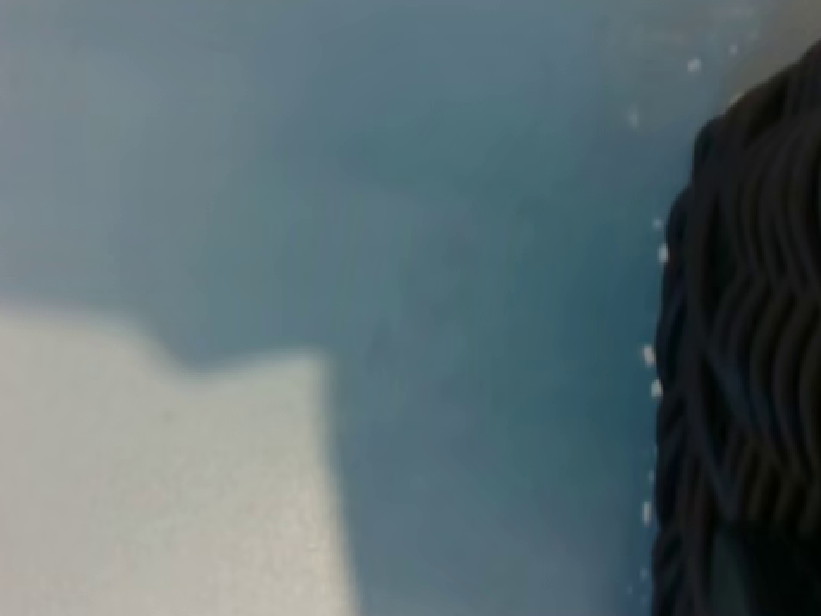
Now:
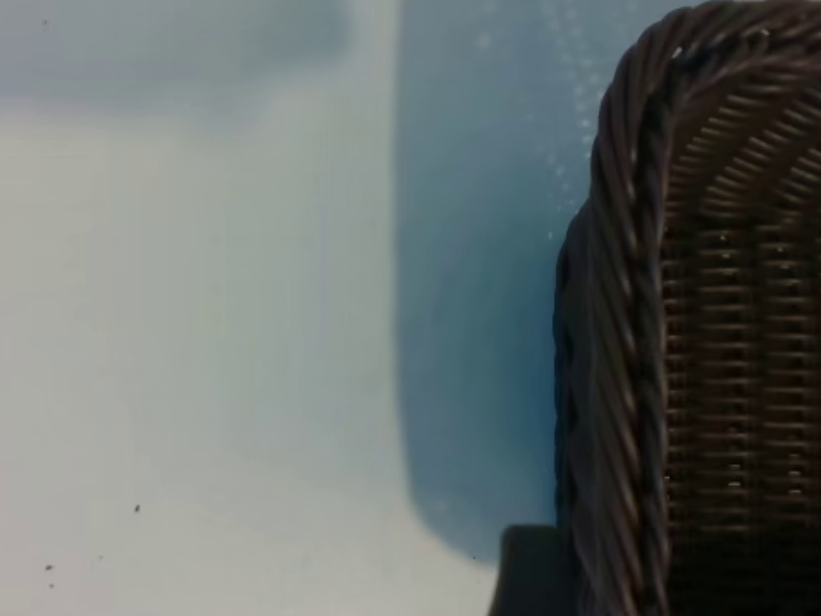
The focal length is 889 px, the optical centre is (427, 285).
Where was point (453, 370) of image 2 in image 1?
[512, 373]
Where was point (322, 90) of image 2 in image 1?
out of view
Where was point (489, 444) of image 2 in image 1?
[572, 502]
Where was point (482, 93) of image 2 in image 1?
out of view
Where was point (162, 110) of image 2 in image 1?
out of view
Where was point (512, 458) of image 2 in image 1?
[611, 524]
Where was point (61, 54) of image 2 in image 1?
out of view
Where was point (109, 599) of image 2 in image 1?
out of view
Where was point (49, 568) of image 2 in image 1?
out of view
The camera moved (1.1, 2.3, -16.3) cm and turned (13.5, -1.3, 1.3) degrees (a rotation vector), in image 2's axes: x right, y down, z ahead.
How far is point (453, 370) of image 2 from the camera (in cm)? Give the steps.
Same point in image 1: (512, 373)
Lens distortion: small
Without the rotation = (512, 373) rotated by (-13.5, 1.3, -1.3) degrees = (542, 592)
Shift in y = 592 - 370 = 222 px
Pixels from centre = 592 - 285 = 307 px
Depth = (focal length · move down - pixels from centre · move ahead) / shift = (889 · 2.3 - 307 · (-16.3)) / 222 = (2044.7 - (-5004.1)) / 222 = 7048.8 / 222 = 31.8 cm
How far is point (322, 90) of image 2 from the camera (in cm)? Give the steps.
Same point in image 1: out of view, so can't triangulate
Depth by eye ≈ 31.0 cm
